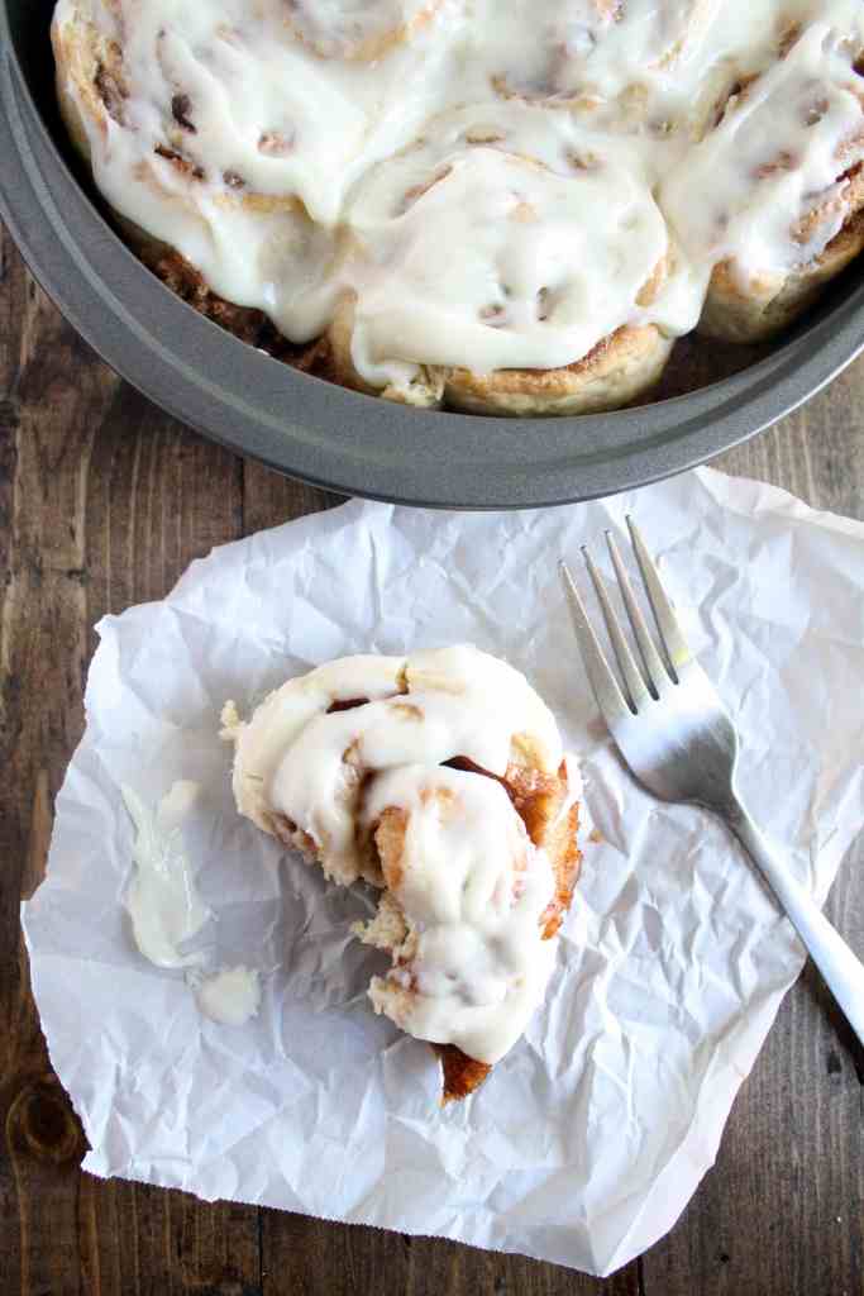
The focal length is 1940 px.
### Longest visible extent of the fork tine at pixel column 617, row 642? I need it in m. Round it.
about 0.04 m

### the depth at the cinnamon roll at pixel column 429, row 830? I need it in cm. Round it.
about 46 cm

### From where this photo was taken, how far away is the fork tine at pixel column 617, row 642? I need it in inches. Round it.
about 19 in

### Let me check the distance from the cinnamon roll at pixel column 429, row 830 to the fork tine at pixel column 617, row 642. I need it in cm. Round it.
about 7 cm

